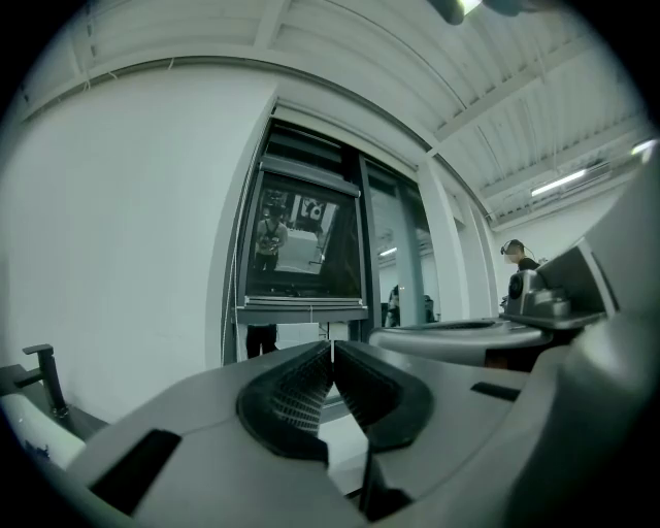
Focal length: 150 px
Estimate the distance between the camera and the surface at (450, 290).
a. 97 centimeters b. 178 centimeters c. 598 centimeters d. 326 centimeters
a. 97 centimeters

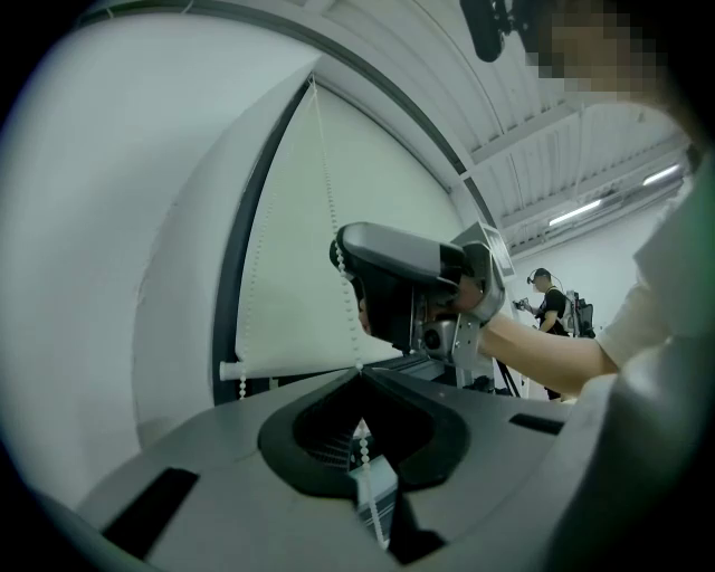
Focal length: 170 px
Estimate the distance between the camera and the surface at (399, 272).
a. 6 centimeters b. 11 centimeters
b. 11 centimeters

